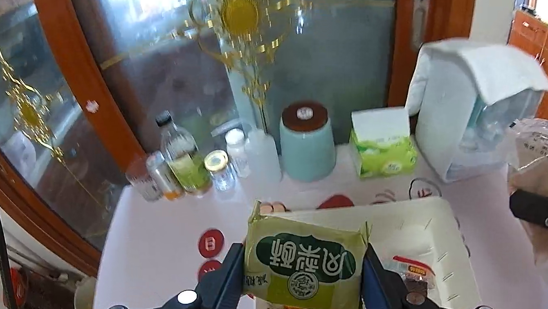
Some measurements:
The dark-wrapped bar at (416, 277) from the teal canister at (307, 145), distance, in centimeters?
28.8 cm

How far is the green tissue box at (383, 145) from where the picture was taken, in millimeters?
474 mm

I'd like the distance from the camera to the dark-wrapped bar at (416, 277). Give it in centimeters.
32.5 cm

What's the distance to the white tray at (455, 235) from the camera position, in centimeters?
33.0 cm

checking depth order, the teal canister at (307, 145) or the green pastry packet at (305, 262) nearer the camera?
the green pastry packet

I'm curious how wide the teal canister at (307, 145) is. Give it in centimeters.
9.9 cm

